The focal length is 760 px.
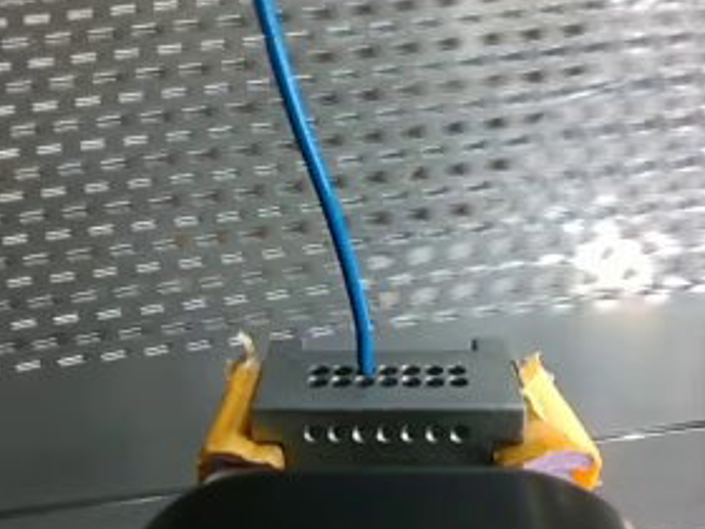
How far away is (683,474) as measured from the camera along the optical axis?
37.5 centimetres

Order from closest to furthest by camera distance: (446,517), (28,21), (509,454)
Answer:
(446,517) < (509,454) < (28,21)

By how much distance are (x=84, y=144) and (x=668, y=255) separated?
0.287 metres

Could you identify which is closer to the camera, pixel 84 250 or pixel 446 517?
pixel 446 517

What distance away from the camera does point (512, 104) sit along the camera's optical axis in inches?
14.46

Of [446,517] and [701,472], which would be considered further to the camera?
[701,472]

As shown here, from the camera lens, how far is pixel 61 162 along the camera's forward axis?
0.363m

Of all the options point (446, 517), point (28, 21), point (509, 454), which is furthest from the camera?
point (28, 21)

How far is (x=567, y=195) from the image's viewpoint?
1.211ft

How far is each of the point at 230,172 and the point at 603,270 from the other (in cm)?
18.8

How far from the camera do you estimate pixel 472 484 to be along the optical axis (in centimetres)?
8.0

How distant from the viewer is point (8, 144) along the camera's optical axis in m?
0.362

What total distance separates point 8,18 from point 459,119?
0.706 feet

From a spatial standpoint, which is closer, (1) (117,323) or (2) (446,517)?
(2) (446,517)

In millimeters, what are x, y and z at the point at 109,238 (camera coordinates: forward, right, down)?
(366, -116, -12)

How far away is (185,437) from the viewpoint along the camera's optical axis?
36.9 centimetres

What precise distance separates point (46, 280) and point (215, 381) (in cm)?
9.3

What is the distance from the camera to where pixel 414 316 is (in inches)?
14.55

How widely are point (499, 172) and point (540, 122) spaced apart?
31mm

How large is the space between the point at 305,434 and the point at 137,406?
276 mm

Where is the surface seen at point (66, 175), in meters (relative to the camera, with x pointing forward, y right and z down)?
(0.364, -0.135, -0.042)

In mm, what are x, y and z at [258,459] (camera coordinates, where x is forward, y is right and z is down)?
(112, -14, 29)

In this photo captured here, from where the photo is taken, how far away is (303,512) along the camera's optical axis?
0.250 feet
